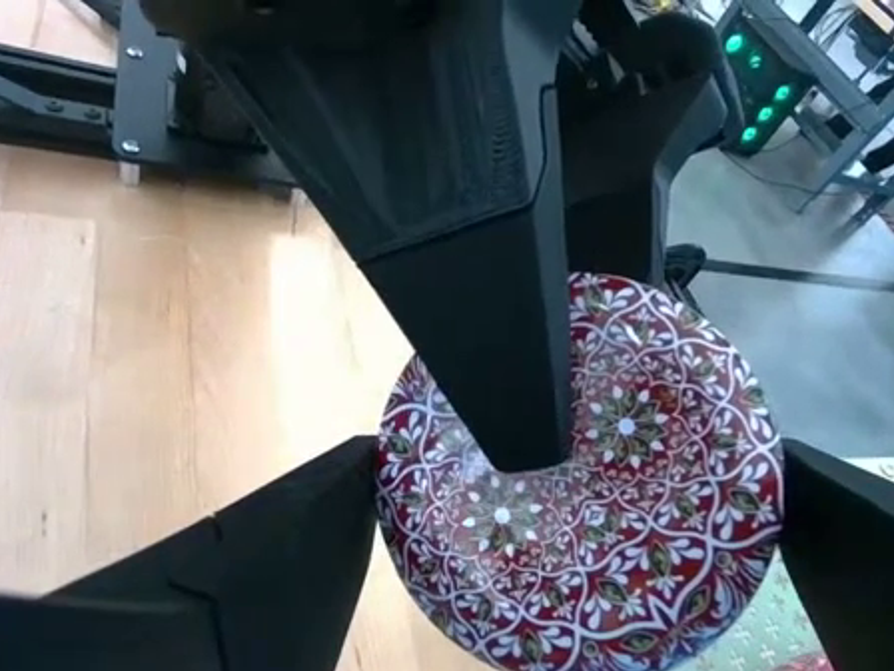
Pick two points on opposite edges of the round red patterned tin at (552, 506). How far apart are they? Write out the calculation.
True size ≈ 5.7 cm
Edge pixels: (406, 582), (763, 399)
Apparent size = √((763 - 406)² + (582 - 399)²) = 401 px
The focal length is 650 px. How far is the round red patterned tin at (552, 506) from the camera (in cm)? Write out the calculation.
Depth = focal length · true size / apparent size = 650 · 5.7 / 401 = 9.2 cm
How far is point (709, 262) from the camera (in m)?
2.46
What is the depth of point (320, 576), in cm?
8.1
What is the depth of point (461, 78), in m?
0.07
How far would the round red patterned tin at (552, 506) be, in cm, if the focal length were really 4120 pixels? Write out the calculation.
Depth = focal length · true size / apparent size = 4120 · 5.7 / 401 = 58.6 cm
